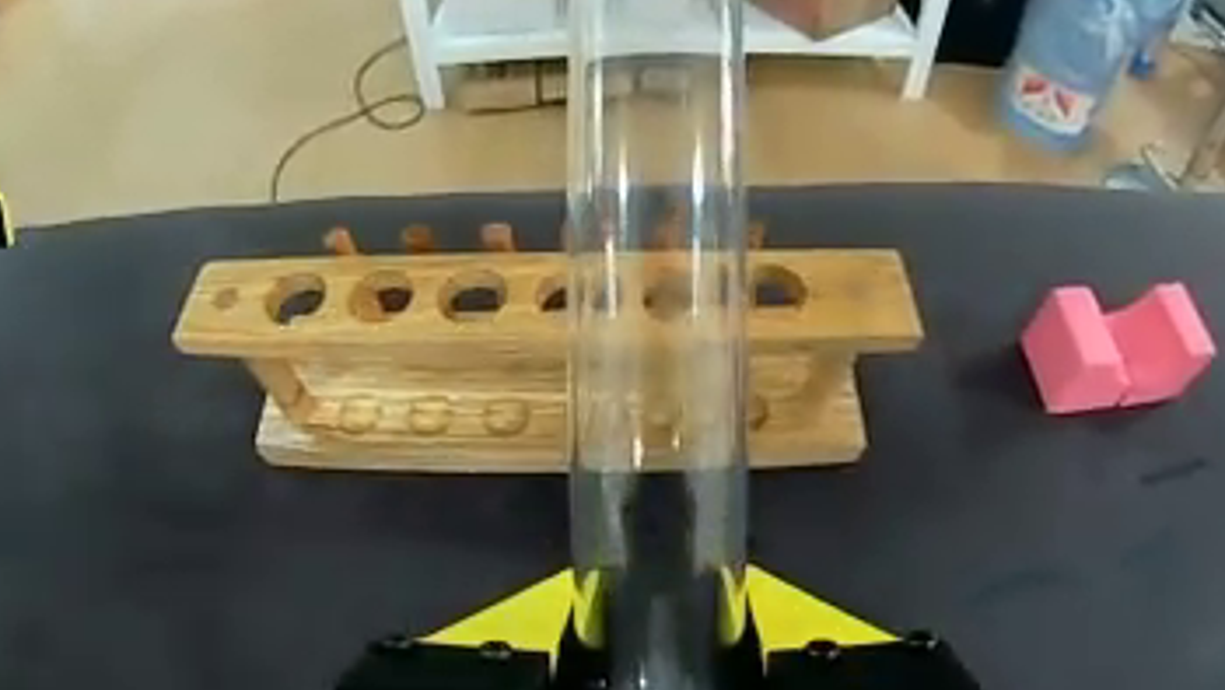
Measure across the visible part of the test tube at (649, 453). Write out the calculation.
Physical span ~ 2.3 cm
Endpoints: (572, 453), (743, 453)
Apparent span = 743 - 572 = 171 px
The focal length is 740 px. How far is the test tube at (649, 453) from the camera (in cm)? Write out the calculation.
Depth = focal length * physical span / apparent span = 740 * 2.3 / 171 = 10.0 cm
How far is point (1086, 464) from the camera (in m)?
0.282
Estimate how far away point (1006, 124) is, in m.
1.662
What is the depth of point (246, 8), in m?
1.969
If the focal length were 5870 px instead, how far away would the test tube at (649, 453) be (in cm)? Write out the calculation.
Depth = focal length * physical span / apparent span = 5870 * 2.3 / 171 = 79.0 cm
